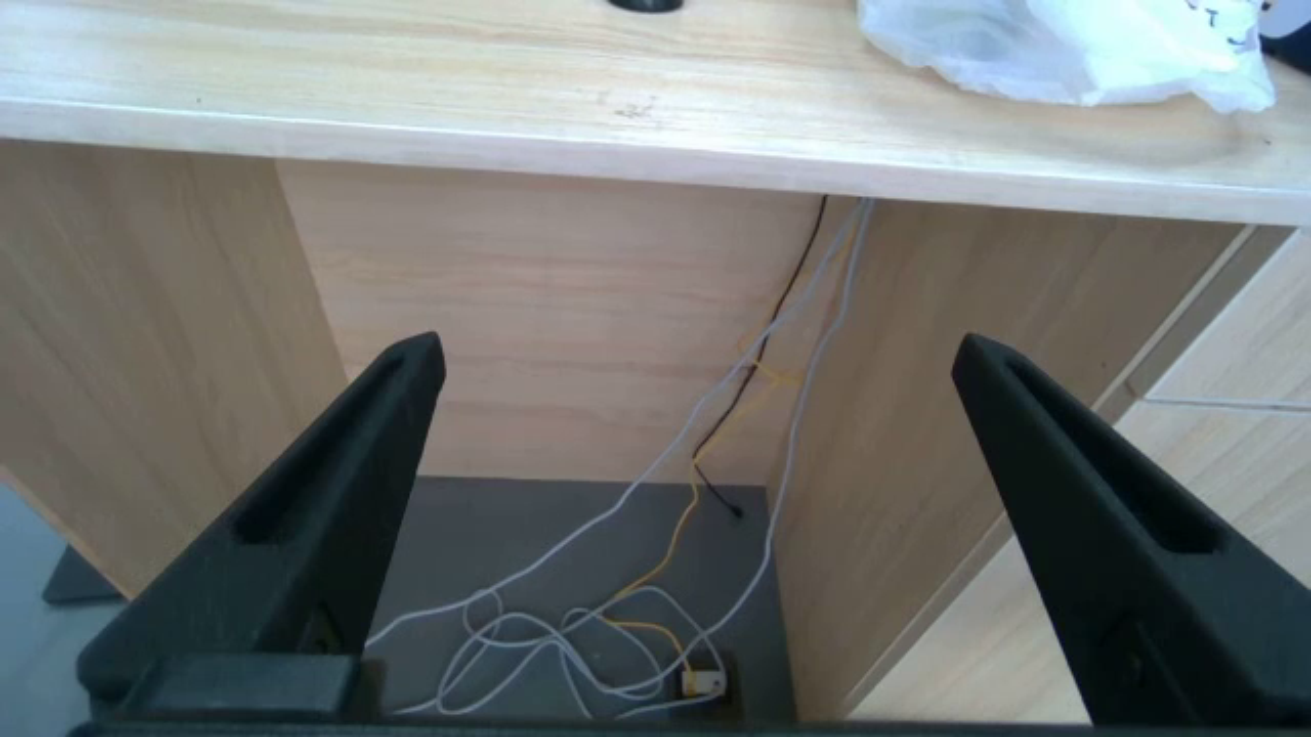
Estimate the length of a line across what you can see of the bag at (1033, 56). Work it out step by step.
True size ≈ 19.9 cm
Edges: (894, 56), (1260, 56)
Size in pixels = 1260 - 894 = 366 px
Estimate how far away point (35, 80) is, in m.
0.282
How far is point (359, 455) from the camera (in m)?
0.095
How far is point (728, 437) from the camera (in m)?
1.167
